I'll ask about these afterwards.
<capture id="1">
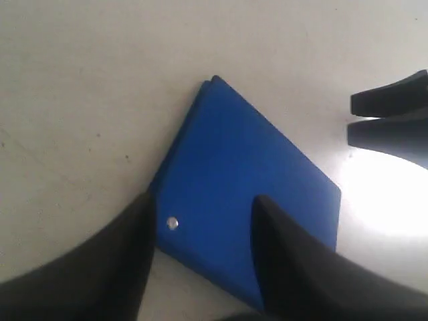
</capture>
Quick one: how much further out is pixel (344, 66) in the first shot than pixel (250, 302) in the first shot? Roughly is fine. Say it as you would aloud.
Twenty-six centimetres
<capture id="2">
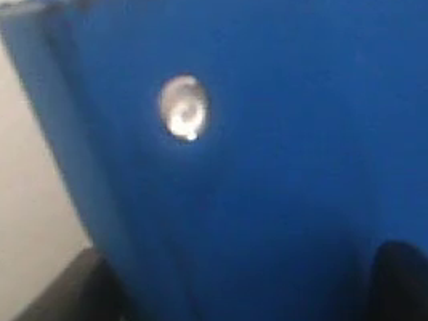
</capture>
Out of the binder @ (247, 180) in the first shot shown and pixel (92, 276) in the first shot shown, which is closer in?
Pixel (92, 276) in the first shot shown
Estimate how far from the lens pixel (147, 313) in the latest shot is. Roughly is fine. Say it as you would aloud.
Eleven centimetres
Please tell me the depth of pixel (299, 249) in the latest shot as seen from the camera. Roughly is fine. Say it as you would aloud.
Twelve centimetres
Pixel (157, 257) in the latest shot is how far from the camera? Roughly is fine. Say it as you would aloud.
Eleven centimetres
